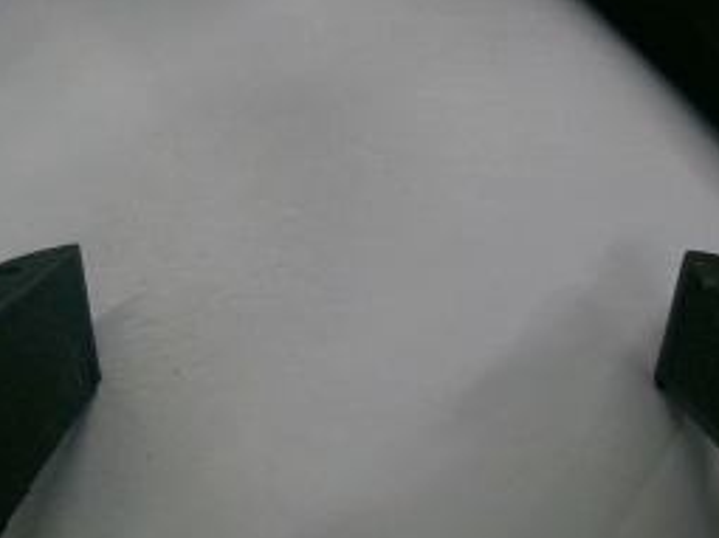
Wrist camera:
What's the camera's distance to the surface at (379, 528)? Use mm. Approximately 89 mm
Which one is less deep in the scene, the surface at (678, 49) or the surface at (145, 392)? The surface at (145, 392)
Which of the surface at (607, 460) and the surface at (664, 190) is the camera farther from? The surface at (664, 190)
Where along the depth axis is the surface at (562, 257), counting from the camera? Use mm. Approximately 111 mm
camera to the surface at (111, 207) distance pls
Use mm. Approximately 110 mm
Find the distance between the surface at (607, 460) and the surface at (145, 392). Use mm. Approximately 73 mm
